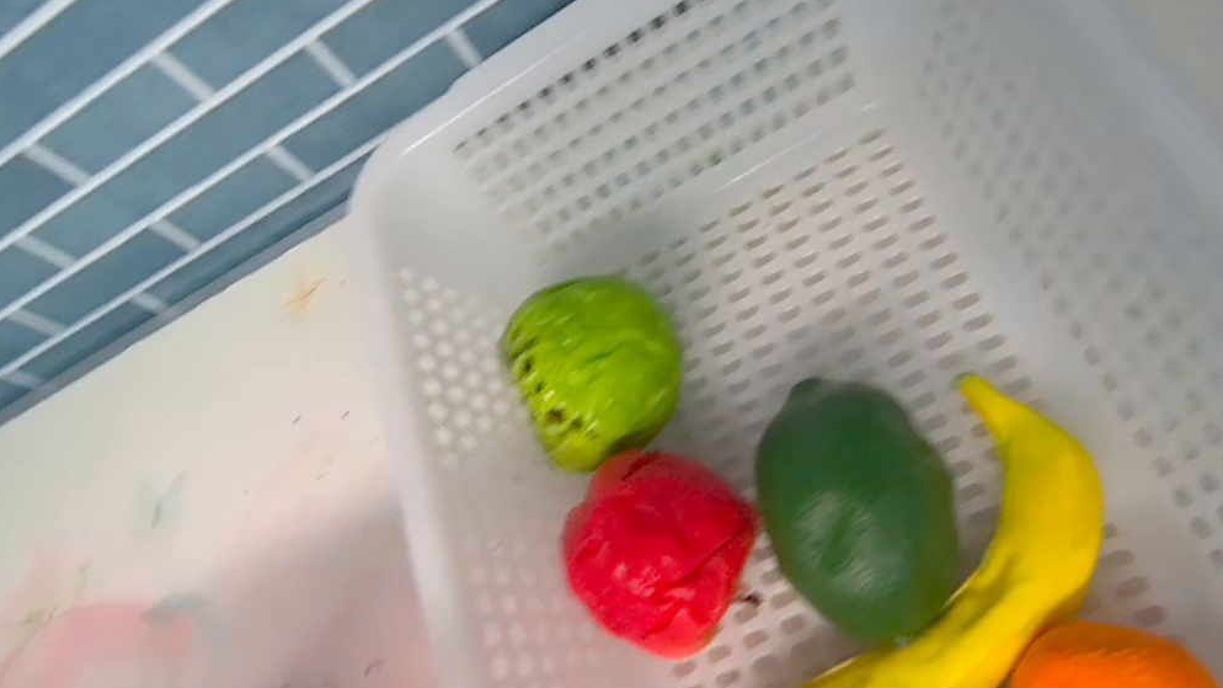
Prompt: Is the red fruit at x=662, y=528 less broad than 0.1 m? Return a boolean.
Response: True

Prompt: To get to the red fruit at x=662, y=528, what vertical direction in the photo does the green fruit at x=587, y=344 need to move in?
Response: Down

